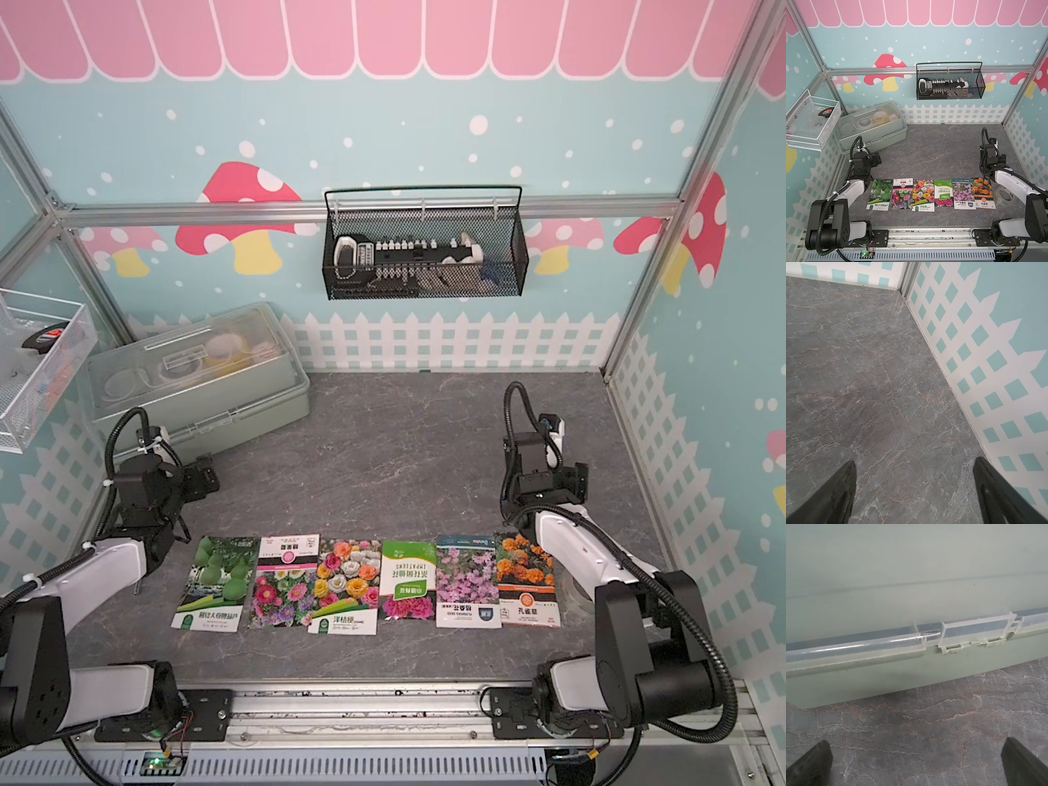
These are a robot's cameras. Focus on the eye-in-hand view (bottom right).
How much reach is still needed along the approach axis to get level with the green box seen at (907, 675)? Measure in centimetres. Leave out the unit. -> 10.4
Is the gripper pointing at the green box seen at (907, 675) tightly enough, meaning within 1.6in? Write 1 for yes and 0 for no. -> 1
